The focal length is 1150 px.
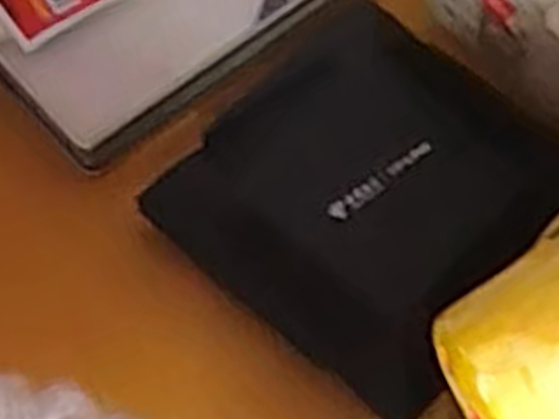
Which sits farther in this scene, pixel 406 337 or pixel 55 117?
pixel 55 117

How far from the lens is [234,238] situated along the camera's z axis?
0.56 meters

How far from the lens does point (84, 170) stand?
0.61 meters

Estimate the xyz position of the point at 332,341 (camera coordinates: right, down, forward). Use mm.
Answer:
(25, 63, 550)

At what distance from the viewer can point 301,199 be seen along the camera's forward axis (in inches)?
21.96

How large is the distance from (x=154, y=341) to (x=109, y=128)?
0.12 m

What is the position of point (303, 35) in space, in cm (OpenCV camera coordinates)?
(1.3, -9.7, 63.5)

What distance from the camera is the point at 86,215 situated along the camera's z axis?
61.5 cm

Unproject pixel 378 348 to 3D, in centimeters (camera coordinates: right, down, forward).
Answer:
(4.6, 6.5, 53.4)

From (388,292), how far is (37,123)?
216 millimetres

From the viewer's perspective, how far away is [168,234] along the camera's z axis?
58.0cm

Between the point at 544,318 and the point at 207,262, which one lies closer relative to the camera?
the point at 544,318

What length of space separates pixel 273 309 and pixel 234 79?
5.35 inches

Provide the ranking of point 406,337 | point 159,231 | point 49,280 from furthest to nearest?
1. point 49,280
2. point 159,231
3. point 406,337

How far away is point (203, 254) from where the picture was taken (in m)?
0.57

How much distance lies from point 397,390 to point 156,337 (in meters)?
0.14

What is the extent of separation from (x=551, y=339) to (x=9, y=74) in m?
0.37

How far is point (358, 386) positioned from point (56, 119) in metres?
0.21

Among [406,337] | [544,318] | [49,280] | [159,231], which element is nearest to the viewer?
[544,318]

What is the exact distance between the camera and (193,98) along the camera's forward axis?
2.029 feet

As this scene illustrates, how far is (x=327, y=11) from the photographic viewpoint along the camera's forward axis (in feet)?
2.11

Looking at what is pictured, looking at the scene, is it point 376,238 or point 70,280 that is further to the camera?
point 70,280

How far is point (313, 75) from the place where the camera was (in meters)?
0.61
